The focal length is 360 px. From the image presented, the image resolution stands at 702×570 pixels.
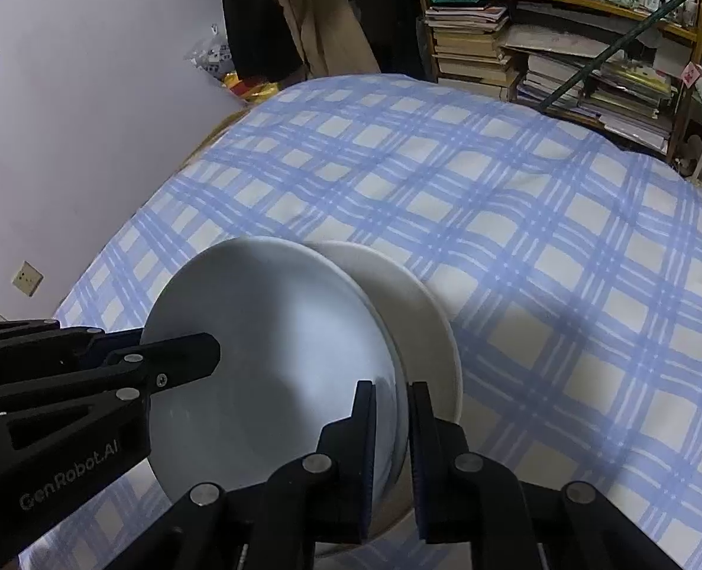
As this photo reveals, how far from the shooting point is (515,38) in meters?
0.679

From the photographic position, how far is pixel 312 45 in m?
0.867

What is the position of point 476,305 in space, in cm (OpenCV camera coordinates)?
(7.0, 1.1, 19.5)

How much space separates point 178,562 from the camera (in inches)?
1.76

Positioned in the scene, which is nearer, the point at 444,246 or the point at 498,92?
the point at 444,246

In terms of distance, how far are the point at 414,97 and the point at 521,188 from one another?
176 mm

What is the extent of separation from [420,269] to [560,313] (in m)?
0.088

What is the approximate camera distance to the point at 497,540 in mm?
48

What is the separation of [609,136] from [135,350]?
102.6cm

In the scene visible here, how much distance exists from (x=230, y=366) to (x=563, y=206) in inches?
8.89

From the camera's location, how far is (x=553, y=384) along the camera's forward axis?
0.162 metres

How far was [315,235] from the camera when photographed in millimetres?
263

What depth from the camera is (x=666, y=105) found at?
1.837ft

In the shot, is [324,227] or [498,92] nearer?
[324,227]

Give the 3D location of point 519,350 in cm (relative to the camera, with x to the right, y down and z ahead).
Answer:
(8.8, 3.4, 17.6)

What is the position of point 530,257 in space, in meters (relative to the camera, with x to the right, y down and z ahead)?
(0.108, -0.017, 0.202)

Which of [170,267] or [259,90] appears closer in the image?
[170,267]

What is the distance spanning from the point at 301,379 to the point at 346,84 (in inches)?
15.11

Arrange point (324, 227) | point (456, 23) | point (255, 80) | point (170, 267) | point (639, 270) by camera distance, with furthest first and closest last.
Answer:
point (255, 80) > point (456, 23) > point (170, 267) > point (324, 227) > point (639, 270)

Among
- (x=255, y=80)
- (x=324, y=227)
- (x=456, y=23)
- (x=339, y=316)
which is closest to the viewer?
(x=339, y=316)

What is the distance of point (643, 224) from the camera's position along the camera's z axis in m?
0.194

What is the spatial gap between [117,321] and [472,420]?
305 millimetres

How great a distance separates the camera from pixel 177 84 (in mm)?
918
